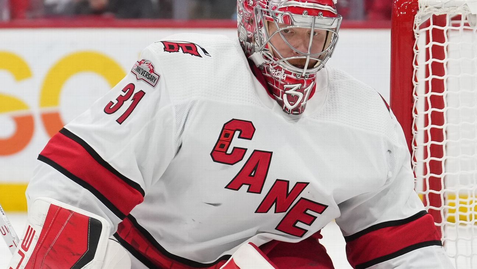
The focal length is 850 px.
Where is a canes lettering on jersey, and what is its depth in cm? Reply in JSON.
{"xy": [259, 178], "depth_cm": 230.5}
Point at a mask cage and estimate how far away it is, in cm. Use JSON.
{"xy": [295, 23], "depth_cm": 226.1}
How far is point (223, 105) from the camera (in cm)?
226.7
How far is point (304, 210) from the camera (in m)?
2.399
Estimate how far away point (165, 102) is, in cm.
221.4
